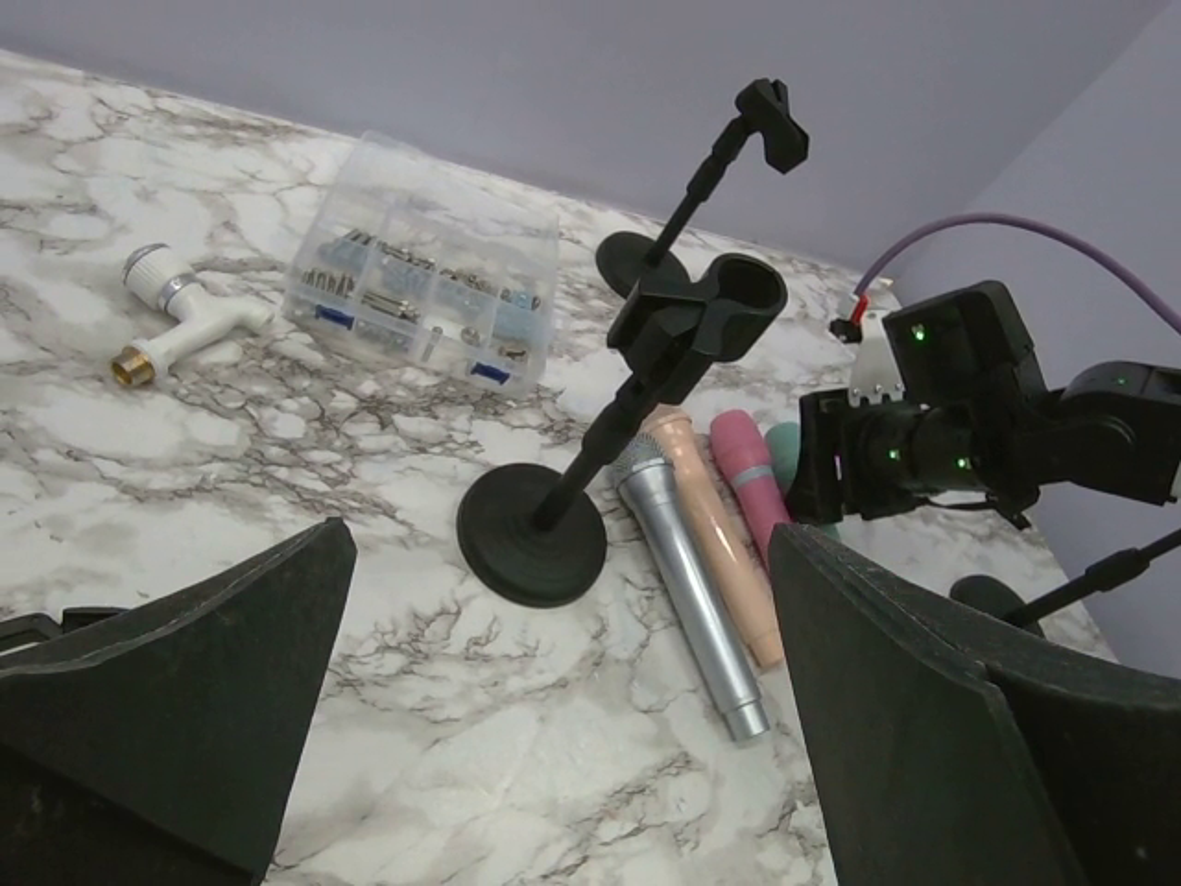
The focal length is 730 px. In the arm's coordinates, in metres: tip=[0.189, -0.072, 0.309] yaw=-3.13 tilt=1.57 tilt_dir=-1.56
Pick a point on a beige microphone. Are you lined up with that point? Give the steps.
Beige microphone: at (744, 586)
Where the gripper would land if lowered straight down: (326, 839)
Gap right in the image ≈ 0.256 m
Gap up in the image ≈ 0.189 m
Image right, in the arm's axes = (cos(yaw), sin(yaw)) = (cos(-3.13), sin(-3.13)) = (-1.000, -0.012)
Image up, in the arm's axes = (-sin(yaw), cos(yaw)) = (0.012, -1.000)
Move = gap right × image right + gap up × image up = 0.256 × (-1.000, -0.012) + 0.189 × (0.012, -1.000) = (-0.254, -0.192) m
Goal = tip + move = (0.189, -0.072) + (-0.254, -0.192) = (-0.065, -0.264) m
Distance to move = √((-0.254)² + (-0.192)²) = 0.318 m
Lined up (within 0.02 m)? 0.318 ≥ 0.02, so no
